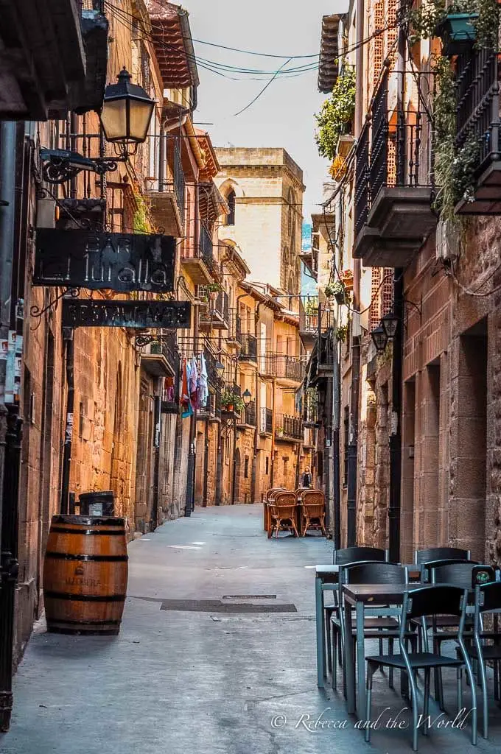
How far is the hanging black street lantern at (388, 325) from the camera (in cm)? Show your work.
Endpoints: (390, 311), (390, 339)
Actual size ≈ 37.3 cm
Size in pixels = 339 - 311 = 28 px
Focal length ≈ 1250 px
Distance = focal length * actual size / size in pixels = 1250 * 37.3 / 28 = 1665.2 cm
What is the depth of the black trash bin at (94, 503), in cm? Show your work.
Endpoints: (78, 503), (114, 503)
Actual size ≈ 39.5 cm
Size in pixels = 114 - 78 = 36 px
Distance = focal length * actual size / size in pixels = 1250 * 39.5 / 36 = 1371.5 cm
